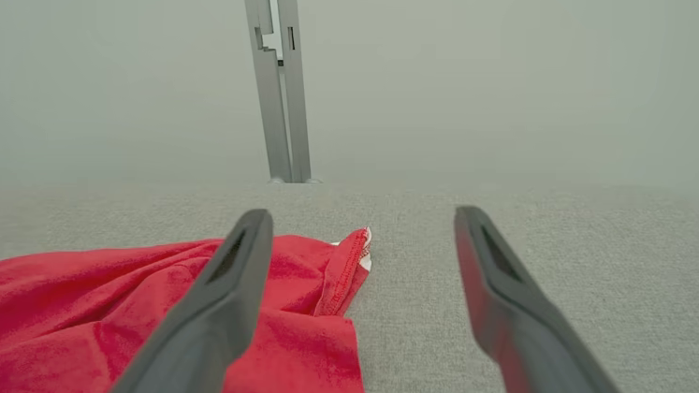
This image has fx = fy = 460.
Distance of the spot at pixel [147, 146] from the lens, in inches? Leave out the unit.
33.0

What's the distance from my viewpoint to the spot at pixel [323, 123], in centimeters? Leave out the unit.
78.9

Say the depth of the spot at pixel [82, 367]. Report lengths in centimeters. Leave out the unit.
24.7

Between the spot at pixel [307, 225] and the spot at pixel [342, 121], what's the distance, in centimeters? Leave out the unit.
39.6

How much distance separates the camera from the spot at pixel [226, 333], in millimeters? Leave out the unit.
83

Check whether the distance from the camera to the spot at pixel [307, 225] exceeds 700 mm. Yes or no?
No

